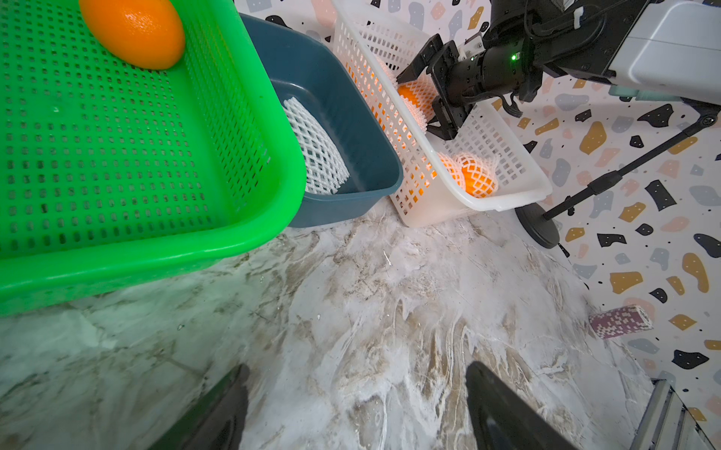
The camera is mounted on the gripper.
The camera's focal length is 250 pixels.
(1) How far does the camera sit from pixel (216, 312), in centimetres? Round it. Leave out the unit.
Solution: 19
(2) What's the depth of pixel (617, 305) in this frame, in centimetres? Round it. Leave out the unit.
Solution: 53
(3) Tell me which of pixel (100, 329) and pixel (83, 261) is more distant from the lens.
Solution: pixel (100, 329)
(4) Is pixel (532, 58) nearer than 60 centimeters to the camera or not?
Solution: yes
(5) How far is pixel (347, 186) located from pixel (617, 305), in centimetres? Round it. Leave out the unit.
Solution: 63
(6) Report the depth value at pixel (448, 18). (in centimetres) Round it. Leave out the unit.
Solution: 51
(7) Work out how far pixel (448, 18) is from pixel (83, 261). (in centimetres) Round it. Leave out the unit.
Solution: 66
